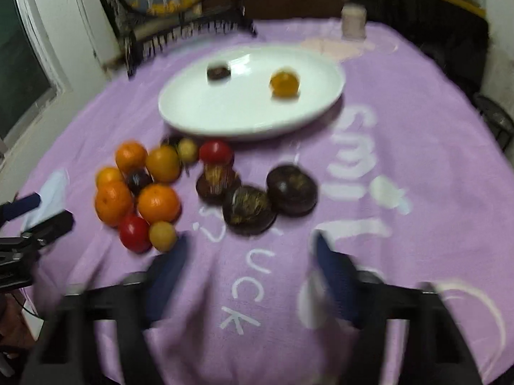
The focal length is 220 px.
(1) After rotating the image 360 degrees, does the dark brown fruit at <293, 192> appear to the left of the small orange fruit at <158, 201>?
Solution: no
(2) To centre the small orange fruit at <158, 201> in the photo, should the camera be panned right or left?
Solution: left
